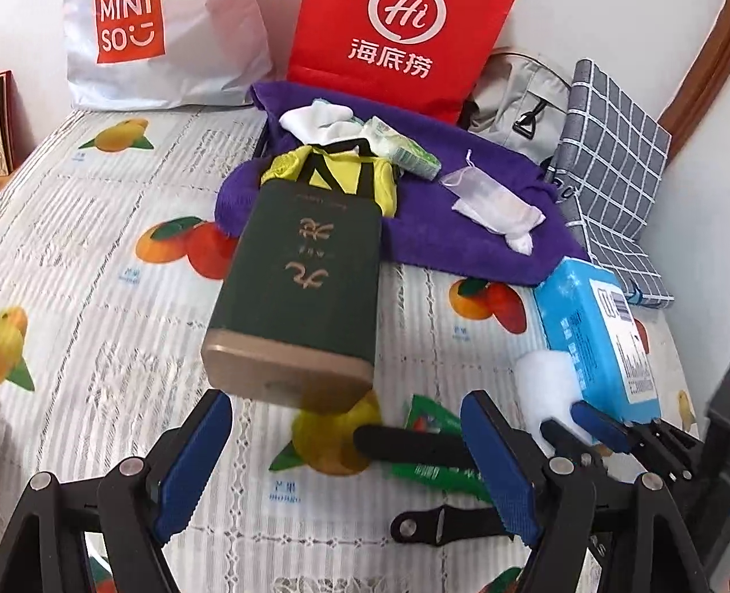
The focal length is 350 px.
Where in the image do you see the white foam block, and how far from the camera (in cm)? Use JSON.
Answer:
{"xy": [548, 379], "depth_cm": 23.7}

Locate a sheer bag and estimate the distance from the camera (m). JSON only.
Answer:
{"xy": [490, 200], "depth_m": 0.352}

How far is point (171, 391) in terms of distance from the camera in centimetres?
17.3

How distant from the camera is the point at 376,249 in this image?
0.639 ft

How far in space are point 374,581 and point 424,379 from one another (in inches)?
5.37

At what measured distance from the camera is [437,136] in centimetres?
39.1

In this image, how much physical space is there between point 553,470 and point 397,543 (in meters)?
0.140

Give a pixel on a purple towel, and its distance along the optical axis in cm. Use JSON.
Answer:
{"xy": [410, 242], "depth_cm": 25.9}

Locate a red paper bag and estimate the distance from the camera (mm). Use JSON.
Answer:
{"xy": [399, 14], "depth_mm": 289}

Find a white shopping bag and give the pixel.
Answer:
(153, 20)

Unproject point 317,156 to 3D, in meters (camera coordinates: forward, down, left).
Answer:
(0.279, -0.119, 0.039)

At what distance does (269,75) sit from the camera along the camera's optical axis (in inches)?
14.00

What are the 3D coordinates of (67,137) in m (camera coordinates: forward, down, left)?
(0.248, -0.177, 0.320)

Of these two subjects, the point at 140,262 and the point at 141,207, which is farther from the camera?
the point at 141,207

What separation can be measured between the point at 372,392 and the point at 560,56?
0.593m

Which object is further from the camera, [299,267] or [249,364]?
[299,267]

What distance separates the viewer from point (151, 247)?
0.715 feet

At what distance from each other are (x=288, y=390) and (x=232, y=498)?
0.069m

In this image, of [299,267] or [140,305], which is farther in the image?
[140,305]

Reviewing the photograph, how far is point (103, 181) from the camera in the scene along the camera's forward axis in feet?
0.767

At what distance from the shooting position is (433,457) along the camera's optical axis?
194 mm

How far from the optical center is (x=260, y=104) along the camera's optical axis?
305 millimetres

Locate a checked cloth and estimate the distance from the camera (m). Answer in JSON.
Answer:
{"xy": [616, 162], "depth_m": 0.379}
